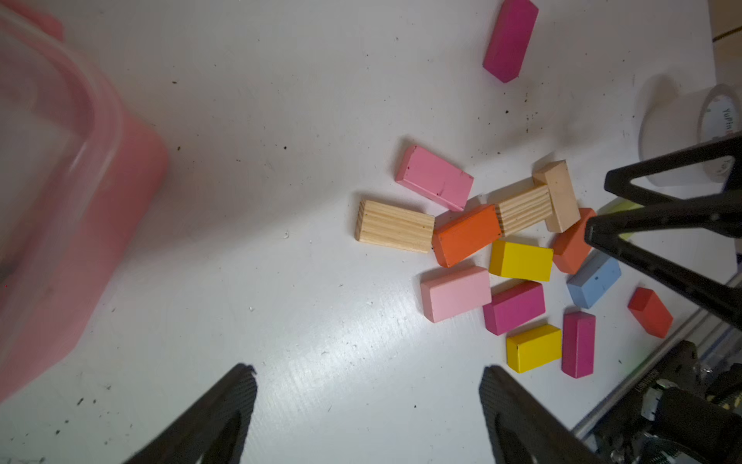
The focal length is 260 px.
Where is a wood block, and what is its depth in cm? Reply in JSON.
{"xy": [387, 226], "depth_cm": 19.3}
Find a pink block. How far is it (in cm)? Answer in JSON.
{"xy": [426, 173], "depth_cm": 19.9}
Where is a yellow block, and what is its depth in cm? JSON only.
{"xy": [534, 348], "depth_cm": 24.8}
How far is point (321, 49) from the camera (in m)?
0.18
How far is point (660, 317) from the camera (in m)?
0.31
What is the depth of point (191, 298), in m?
0.17
